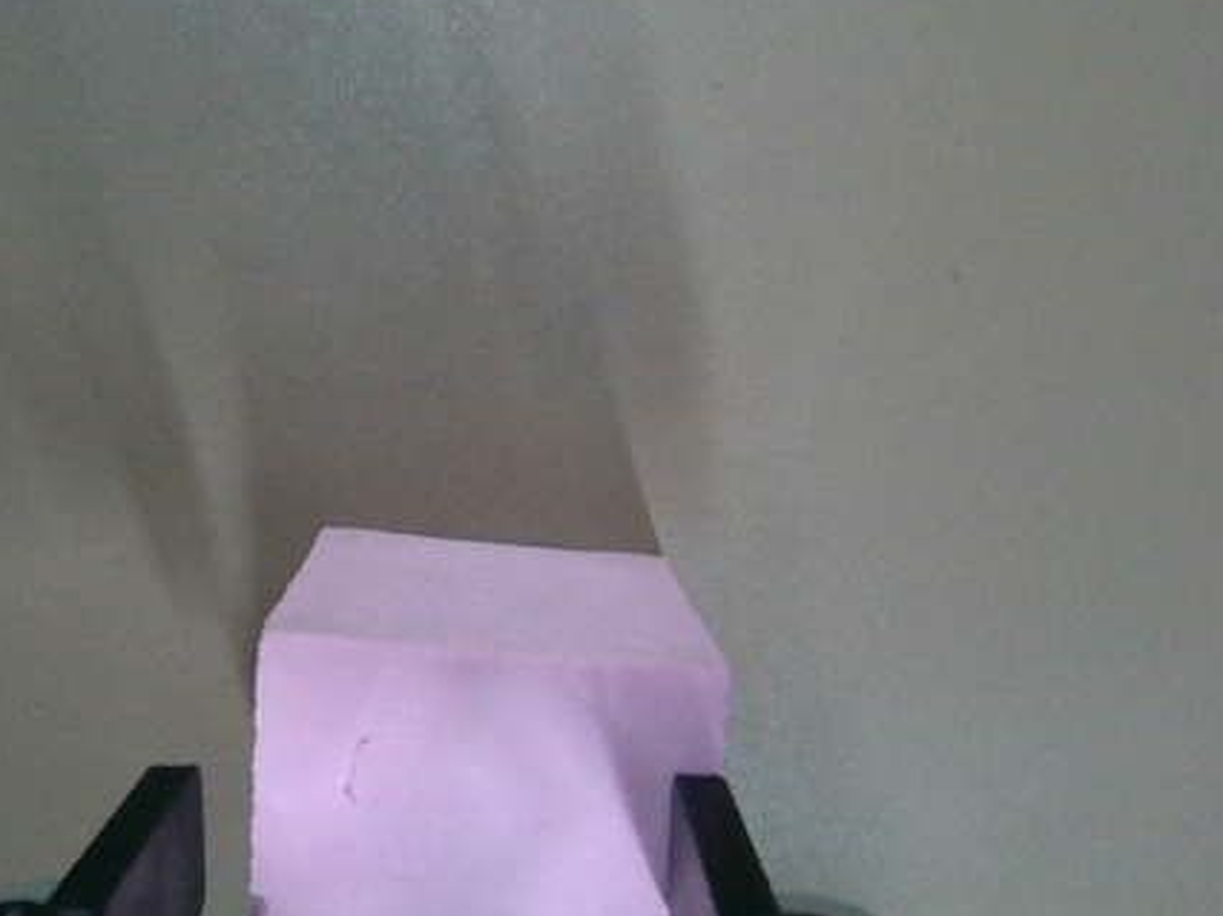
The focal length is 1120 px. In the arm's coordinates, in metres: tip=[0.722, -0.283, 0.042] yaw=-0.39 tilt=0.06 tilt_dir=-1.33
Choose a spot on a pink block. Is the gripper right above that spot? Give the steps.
Pink block: pixel (483, 710)
Going straight down, the gripper lands at: (433, 855)
Offset right in the picture ≈ 0.008 m
Offset up in the picture ≈ 0.028 m
Picture right, in the arm's axes = (cos(yaw), sin(yaw)) = (cos(-0.39), sin(-0.39)) = (0.925, -0.380)
Picture up, in the arm's axes = (-sin(yaw), cos(yaw)) = (0.380, 0.925)
Move = offset right × picture right + offset up × picture up = 0.008 × (0.925, -0.380) + 0.028 × (0.380, 0.925) = (0.018, 0.023) m
Target = tip + move = (0.722, -0.283) + (0.018, 0.023) = (0.740, -0.260) m
Length of the move = √(0.018² + 0.023²) = 0.029 m
Lined up (within 0.02 m)? 0.029 ≥ 0.02, so no
